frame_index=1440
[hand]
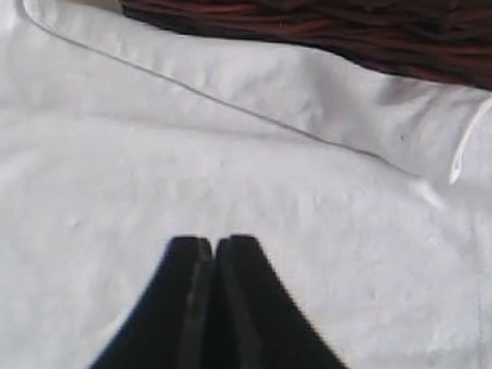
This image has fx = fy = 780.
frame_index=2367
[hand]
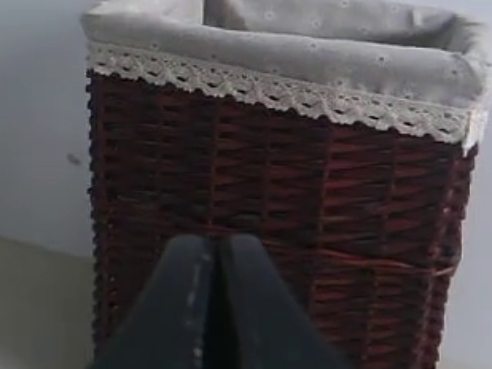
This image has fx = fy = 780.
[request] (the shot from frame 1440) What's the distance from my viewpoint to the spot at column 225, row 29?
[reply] about 15.8in
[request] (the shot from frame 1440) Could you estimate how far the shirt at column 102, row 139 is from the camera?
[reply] about 15.8in
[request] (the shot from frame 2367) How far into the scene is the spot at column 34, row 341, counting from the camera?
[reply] about 31.7in
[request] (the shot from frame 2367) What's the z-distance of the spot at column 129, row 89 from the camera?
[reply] about 23.6in
